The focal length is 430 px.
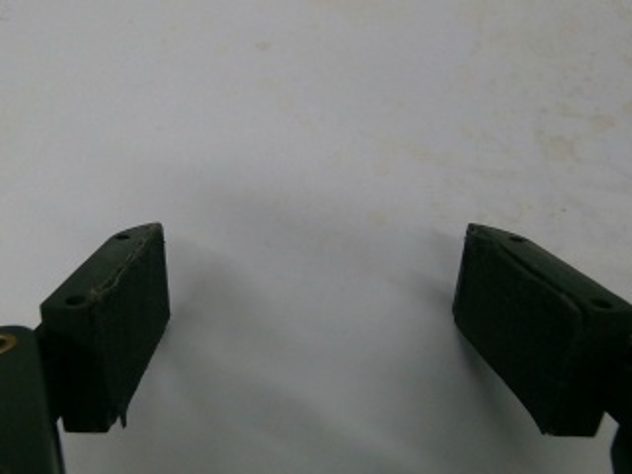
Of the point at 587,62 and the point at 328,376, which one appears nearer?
the point at 328,376

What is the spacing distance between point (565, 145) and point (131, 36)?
0.622 feet

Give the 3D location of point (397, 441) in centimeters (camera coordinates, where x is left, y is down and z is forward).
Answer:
(-2.3, 5.8, 12.4)

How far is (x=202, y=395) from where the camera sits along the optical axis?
12.7 centimetres

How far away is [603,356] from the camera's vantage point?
7.2 centimetres

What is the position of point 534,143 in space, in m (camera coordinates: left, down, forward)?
(-0.081, -0.035, 0.167)

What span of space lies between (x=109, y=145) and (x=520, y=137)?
16.0cm

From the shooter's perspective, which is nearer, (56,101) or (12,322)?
(12,322)

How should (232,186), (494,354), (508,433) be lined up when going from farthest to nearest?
(232,186) → (508,433) → (494,354)

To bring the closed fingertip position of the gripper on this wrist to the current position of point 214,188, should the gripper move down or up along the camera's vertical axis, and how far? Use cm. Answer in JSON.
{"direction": "up", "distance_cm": 2.5}

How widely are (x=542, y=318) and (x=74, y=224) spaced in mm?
150

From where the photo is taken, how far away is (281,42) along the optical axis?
0.625 feet

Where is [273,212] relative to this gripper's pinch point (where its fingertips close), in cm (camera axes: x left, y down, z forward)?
(1.4, -1.5, 4.2)

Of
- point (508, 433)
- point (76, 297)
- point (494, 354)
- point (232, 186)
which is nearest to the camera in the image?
point (76, 297)

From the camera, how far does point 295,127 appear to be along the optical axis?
170 mm

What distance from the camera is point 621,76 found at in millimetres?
181

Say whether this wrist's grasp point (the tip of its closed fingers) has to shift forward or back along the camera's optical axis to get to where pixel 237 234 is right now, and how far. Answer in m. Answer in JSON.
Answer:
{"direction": "forward", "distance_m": 0.038}

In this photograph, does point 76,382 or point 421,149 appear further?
point 421,149

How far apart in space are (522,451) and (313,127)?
0.415 ft

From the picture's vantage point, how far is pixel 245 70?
0.601 ft

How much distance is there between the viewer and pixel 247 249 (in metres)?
0.148

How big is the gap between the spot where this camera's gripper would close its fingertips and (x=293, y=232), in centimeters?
3.9

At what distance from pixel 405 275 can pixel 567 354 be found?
0.073 m

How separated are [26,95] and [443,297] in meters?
0.191

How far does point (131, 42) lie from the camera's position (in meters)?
0.191

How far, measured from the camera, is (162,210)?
154 mm

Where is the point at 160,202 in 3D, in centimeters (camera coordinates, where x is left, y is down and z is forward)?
(5.8, -1.3, 15.6)
